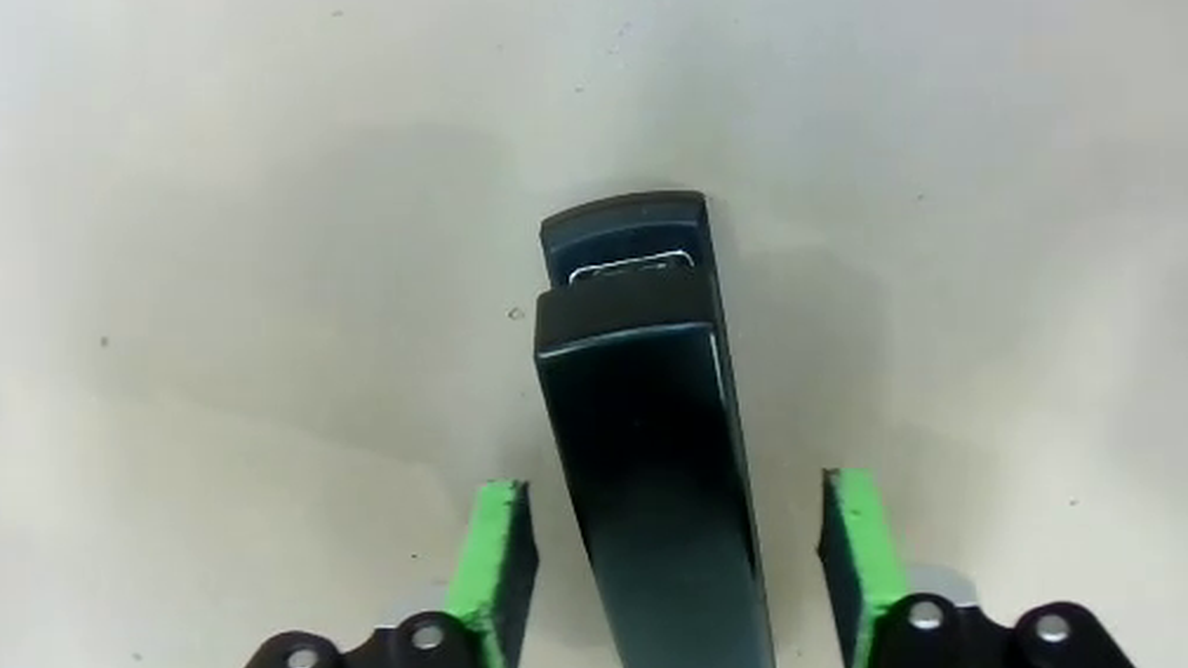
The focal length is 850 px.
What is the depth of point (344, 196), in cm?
16.8
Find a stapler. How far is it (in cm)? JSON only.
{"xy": [652, 471], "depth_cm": 12.7}
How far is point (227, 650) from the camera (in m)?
0.202
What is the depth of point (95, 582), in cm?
19.8
